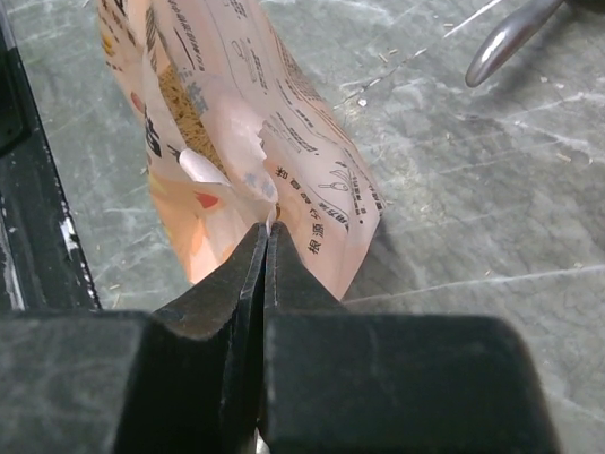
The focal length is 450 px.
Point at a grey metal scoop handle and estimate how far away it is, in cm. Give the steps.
Pixel: (511, 34)
Endpoints: (508, 17), (528, 38)
Size in the image = √((528 − 508)² + (38 − 17)²) = 29 px
Real size ≈ 1.8 cm
Distance = focal length × real size ÷ size in the image = 450 × 1.8 ÷ 29 = 27.9 cm
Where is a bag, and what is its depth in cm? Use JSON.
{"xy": [248, 148], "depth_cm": 14.5}
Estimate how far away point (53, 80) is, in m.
0.439
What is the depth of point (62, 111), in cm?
42.3
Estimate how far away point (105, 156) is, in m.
0.390
